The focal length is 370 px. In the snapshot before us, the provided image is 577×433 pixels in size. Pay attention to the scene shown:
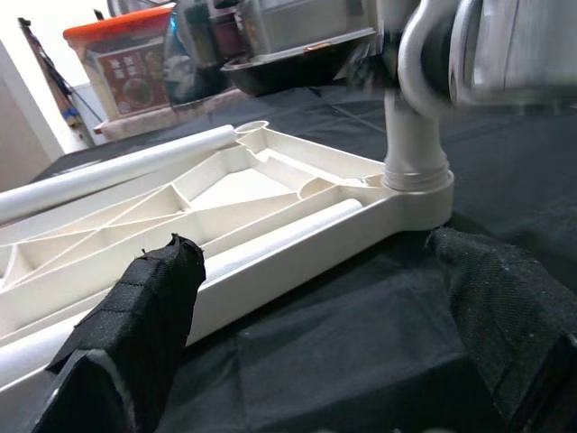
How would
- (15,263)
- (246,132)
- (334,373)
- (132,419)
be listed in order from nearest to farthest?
1. (132,419)
2. (334,373)
3. (15,263)
4. (246,132)

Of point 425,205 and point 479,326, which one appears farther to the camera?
point 425,205

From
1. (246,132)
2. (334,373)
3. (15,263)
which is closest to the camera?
(334,373)

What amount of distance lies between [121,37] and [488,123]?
1.03 metres

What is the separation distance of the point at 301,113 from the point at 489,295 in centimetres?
63.0

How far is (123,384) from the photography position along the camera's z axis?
63 millimetres

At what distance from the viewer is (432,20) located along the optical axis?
0.16 meters

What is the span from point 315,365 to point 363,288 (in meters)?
0.06

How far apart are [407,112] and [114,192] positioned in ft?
1.14

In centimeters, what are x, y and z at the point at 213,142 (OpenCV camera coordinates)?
(-9.7, -9.0, 44.7)

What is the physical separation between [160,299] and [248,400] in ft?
0.43

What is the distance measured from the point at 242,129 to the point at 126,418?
0.45m

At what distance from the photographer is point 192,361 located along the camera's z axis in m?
0.21

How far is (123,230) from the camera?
293 millimetres

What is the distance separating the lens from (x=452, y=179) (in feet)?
0.82

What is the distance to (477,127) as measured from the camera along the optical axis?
1.414ft

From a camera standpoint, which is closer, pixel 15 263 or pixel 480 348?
pixel 480 348

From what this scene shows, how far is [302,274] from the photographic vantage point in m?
0.23

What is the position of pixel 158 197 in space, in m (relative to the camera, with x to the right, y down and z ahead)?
(-0.134, -0.020, 0.364)

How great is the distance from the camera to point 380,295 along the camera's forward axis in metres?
0.23

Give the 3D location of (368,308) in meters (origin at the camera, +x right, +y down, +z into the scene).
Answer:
(0.045, 0.055, 0.217)

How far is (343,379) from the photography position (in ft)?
0.59

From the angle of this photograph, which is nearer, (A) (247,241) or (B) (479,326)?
(B) (479,326)
